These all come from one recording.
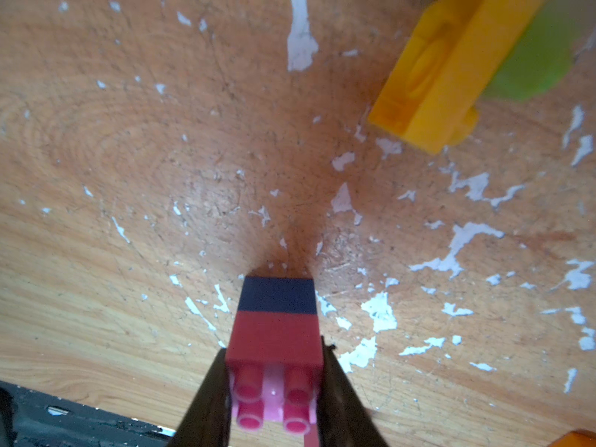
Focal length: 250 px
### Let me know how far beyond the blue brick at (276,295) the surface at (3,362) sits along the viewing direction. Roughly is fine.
0.03 m.

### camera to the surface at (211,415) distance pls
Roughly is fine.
0.06 m.

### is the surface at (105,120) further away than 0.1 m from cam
No.

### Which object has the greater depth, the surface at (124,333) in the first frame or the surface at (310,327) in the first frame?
The surface at (124,333) in the first frame.

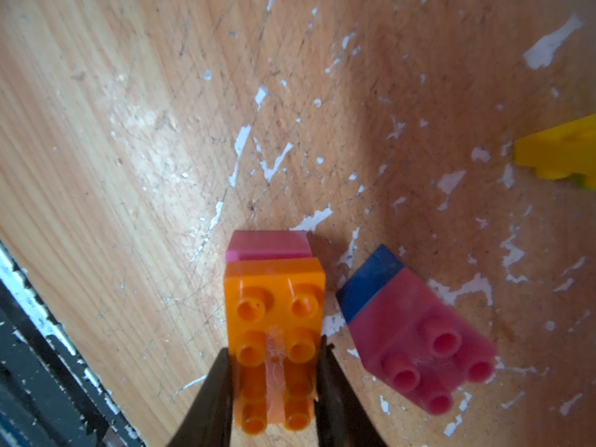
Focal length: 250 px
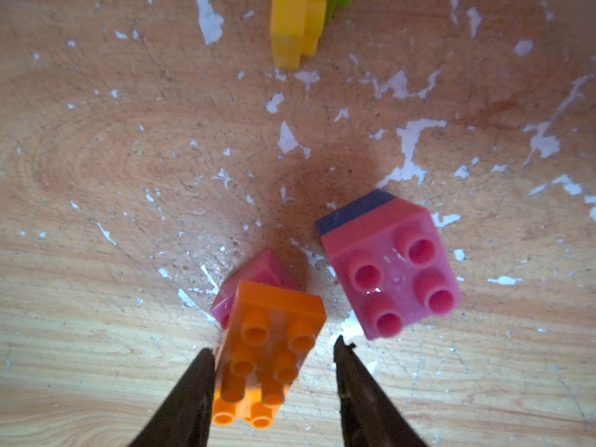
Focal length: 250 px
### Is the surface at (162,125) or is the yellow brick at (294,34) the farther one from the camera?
The surface at (162,125).

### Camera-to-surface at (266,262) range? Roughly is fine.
0.11 m.

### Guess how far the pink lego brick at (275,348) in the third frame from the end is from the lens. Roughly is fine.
0.08 m.

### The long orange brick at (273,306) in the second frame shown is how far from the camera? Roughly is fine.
0.08 m.

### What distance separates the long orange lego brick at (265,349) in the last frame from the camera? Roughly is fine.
0.09 m.

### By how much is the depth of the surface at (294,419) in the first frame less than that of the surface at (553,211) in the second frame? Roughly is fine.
0.04 m.

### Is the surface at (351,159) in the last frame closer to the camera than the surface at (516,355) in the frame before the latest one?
Yes.

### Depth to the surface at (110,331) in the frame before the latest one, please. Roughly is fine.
0.11 m.

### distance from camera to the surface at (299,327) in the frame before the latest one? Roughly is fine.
0.08 m.

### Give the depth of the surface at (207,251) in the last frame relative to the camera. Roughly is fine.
0.11 m.

